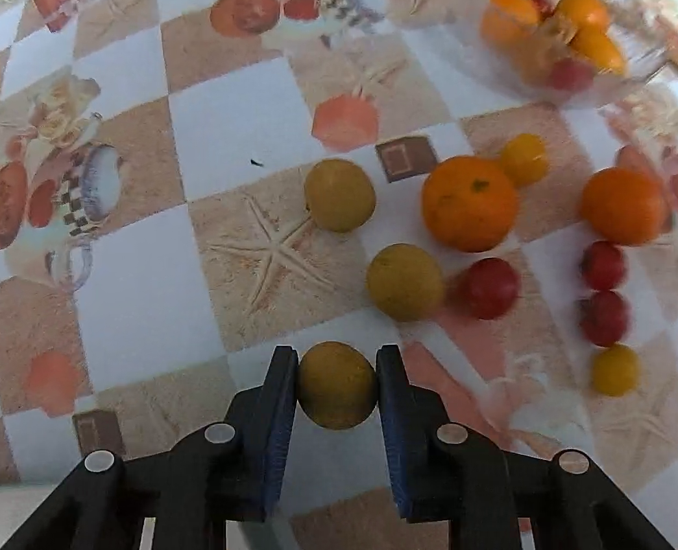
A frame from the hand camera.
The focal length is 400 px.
Report the depth value at pixel (x=499, y=266).
(A) 137 millimeters
(B) 64 millimeters
(A) 137 millimeters
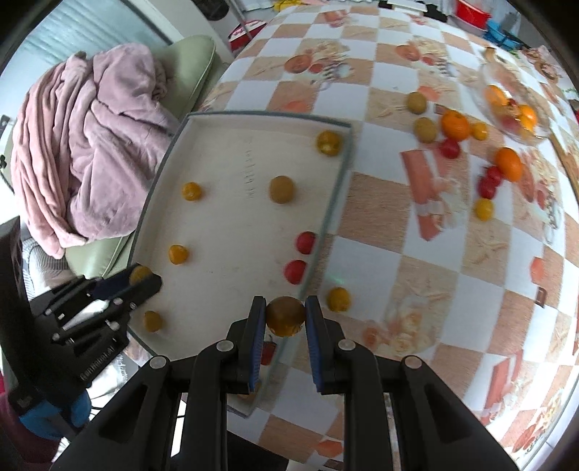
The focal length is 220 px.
Report the depth value at pixel (x=347, y=334).
(A) 292 millimeters
(B) 183 millimeters
(C) 740 millimeters
(D) 465 millimeters
(B) 183 millimeters
